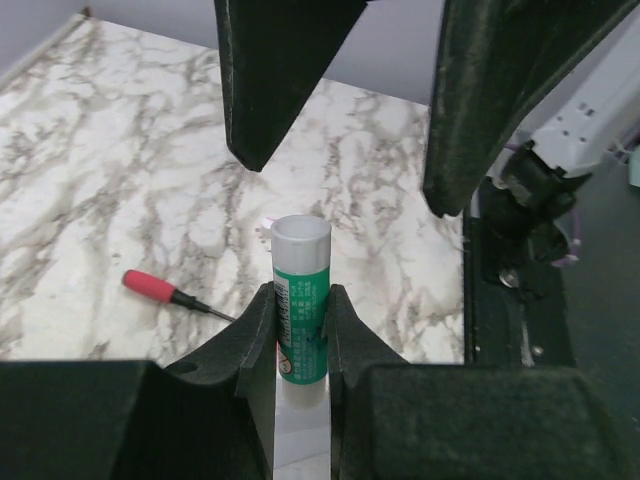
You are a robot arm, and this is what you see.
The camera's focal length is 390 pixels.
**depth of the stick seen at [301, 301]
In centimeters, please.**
approx. 12.8 cm

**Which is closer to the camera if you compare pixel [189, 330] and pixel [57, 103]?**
pixel [189, 330]

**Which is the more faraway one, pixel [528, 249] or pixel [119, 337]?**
pixel [528, 249]

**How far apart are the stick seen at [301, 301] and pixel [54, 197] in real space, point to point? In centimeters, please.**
approx. 49.1 cm

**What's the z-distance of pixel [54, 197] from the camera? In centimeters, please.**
approx. 48.5 cm

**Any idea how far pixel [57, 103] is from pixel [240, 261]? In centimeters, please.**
approx. 39.0 cm

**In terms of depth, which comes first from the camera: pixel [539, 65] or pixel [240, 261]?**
pixel [539, 65]

